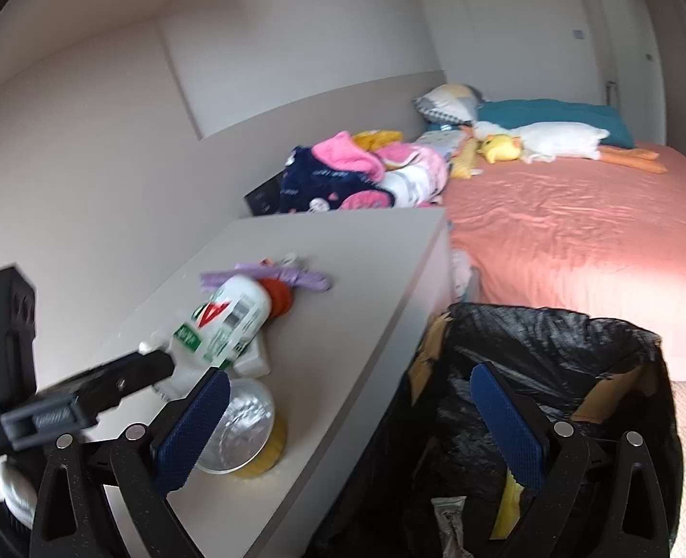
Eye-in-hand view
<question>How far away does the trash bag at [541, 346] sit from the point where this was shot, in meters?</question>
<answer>0.315 m</answer>
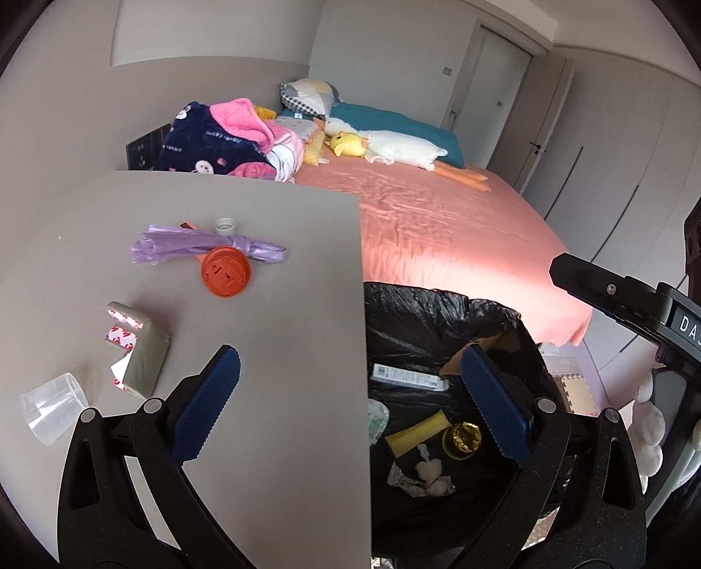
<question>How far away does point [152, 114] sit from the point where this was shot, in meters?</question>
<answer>0.398 m</answer>
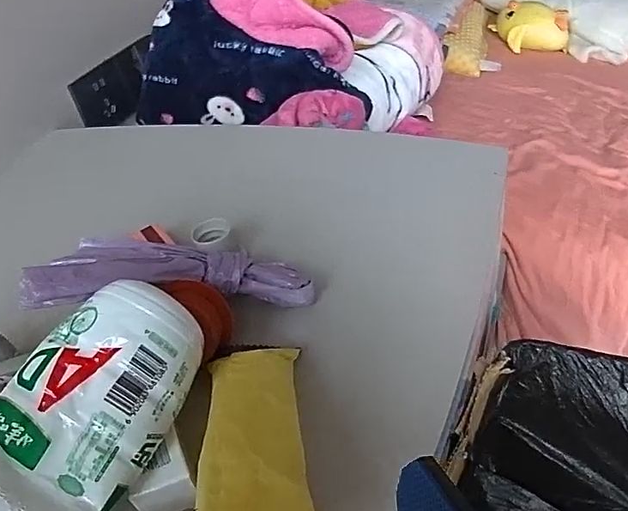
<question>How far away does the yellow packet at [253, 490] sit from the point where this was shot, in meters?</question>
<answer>0.162 m</answer>
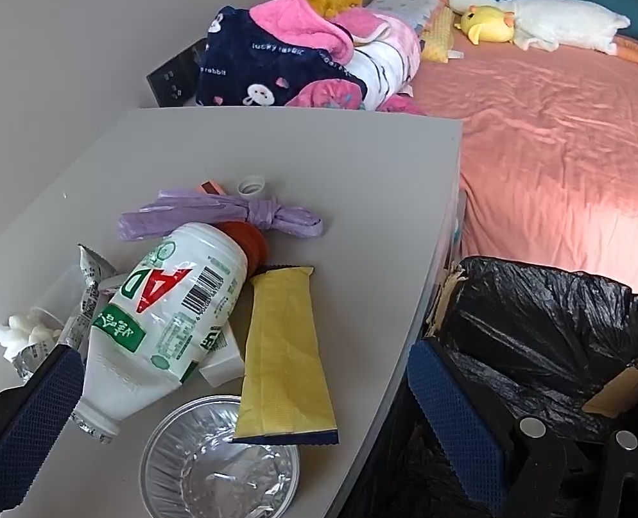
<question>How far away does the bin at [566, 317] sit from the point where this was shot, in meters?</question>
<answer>0.352 m</answer>
